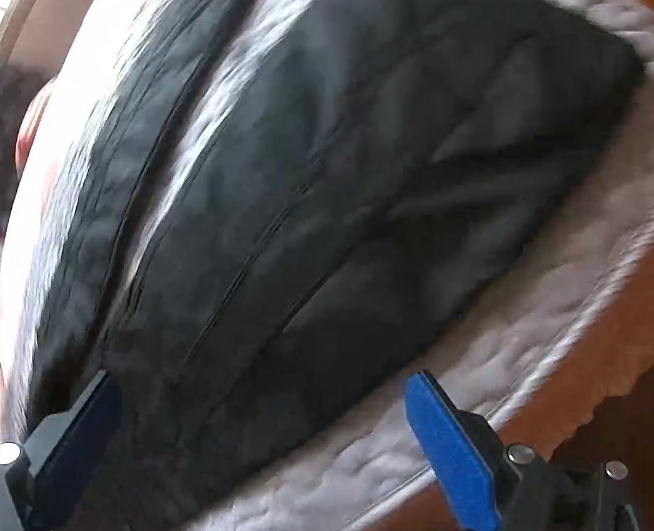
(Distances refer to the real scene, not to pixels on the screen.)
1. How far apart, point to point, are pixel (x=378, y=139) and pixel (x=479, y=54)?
Close to 71 millimetres.
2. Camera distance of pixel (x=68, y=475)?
Approximately 66 millimetres.
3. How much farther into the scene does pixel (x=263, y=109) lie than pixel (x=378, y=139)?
I'd say 53 millimetres.
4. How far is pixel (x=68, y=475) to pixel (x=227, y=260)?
~190 millimetres
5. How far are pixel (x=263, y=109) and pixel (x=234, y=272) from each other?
It's about 113 millimetres.
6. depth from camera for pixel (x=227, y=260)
Pixel (x=227, y=260) sits about 247 millimetres away.
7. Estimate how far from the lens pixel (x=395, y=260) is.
It's 185 millimetres away.
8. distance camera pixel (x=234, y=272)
Looks like 243 millimetres.
